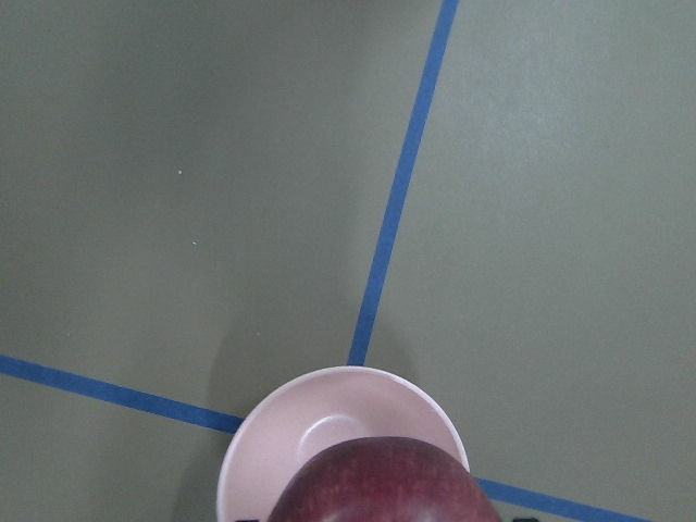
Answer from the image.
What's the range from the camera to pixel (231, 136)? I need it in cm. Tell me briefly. The camera is 30.7 centimetres from pixel (231, 136).
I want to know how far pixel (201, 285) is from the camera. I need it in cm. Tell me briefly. It's 29.9 centimetres away.
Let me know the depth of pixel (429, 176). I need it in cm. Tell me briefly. The depth is 31.6 centimetres.
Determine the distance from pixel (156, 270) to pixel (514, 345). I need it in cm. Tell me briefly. My estimate is 22.2 centimetres.
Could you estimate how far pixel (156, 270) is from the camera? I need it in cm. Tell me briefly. The camera is 29.7 centimetres from pixel (156, 270).
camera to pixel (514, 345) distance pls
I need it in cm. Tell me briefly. Estimated at 31.2 centimetres.
